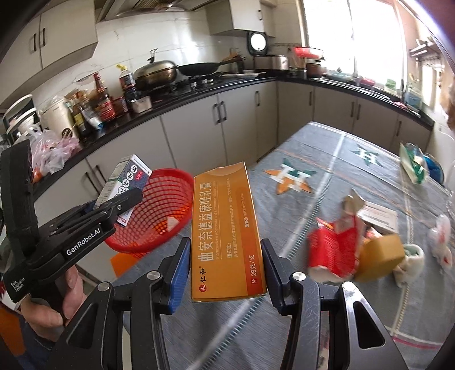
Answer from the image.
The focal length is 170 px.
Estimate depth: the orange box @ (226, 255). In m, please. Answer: 0.10 m
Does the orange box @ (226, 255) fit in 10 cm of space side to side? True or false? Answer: True
